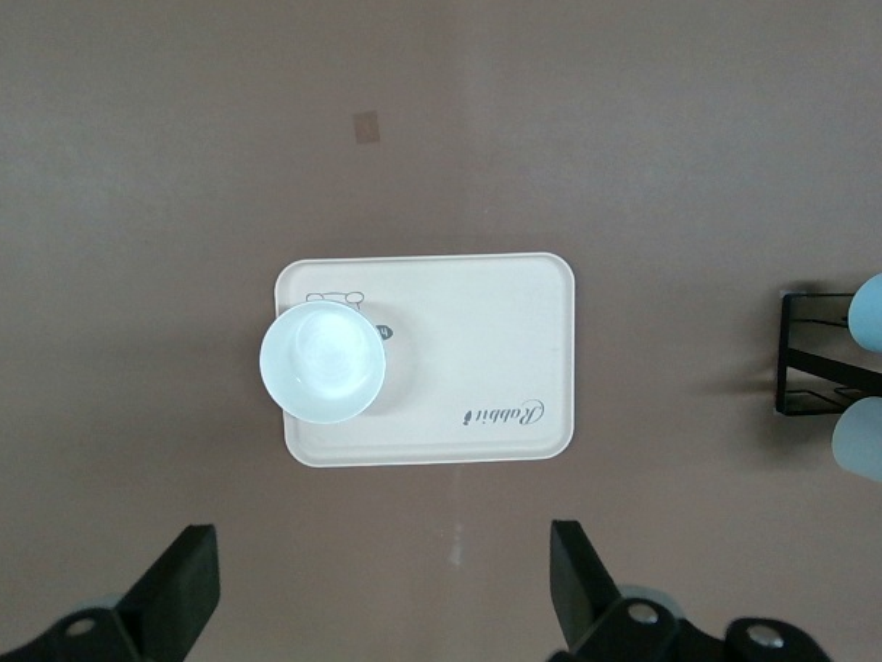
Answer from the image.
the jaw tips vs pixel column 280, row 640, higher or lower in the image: Higher.
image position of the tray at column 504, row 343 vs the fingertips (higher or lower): Higher.
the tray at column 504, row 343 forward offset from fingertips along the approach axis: 425mm.
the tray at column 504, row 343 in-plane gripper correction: Right by 95mm and up by 1mm.
